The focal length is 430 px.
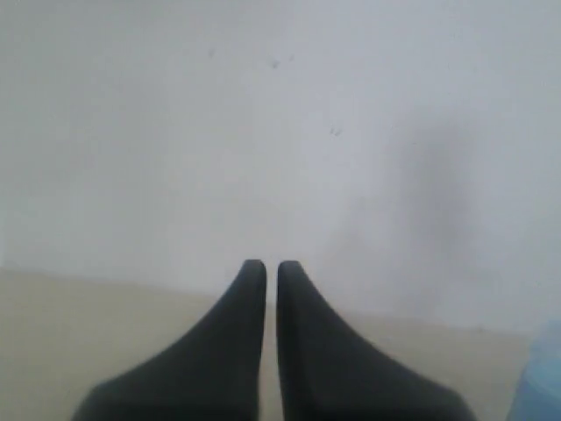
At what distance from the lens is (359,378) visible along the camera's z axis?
0.201ft

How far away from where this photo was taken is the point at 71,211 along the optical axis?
2.464 feet

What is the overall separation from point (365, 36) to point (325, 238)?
0.32 metres

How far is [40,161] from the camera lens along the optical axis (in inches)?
28.63

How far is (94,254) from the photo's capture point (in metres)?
0.77

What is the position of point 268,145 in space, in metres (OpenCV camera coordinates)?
(-0.016, -0.073, 0.685)

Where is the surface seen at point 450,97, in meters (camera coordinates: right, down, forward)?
(0.253, -0.137, 0.640)

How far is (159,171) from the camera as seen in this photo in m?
0.71

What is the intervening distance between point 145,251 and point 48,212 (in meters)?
0.18

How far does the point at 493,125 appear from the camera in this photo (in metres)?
0.65

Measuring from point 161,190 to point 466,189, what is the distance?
19.39 inches

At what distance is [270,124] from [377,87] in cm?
17.1

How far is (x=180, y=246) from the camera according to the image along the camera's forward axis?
29.72 inches

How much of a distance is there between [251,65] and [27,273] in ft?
1.83

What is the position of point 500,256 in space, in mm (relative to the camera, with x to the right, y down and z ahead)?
(360, 106, 709)

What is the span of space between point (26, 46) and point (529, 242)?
2.776ft

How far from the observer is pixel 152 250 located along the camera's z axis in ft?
2.50

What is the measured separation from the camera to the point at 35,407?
0.48m
